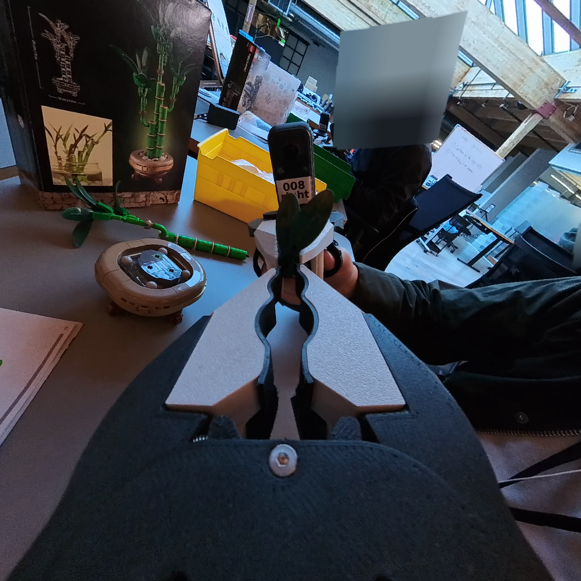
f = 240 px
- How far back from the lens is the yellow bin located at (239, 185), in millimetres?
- 461 millimetres.
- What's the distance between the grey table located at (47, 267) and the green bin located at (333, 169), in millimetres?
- 774 millimetres.
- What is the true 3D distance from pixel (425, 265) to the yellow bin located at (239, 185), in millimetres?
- 3667 millimetres.
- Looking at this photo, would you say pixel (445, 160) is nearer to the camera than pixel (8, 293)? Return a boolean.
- False
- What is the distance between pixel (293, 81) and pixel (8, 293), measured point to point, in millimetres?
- 1534 millimetres.
